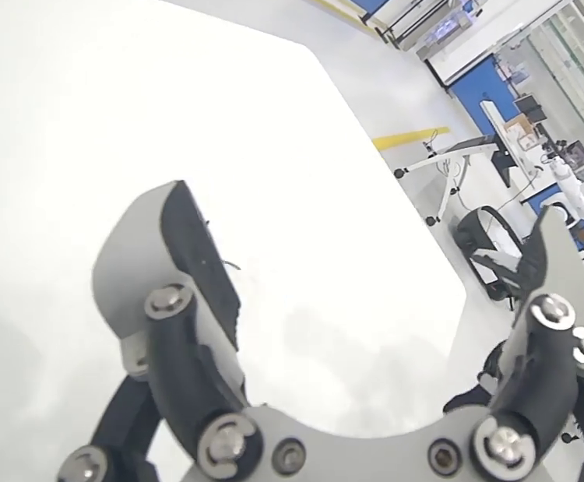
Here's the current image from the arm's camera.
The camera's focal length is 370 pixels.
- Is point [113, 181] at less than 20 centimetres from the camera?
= no
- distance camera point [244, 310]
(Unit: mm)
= 335
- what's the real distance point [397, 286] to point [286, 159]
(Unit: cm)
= 23.6
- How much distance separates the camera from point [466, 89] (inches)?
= 199.2
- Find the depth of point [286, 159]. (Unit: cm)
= 48.8
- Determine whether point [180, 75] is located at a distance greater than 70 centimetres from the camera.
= no
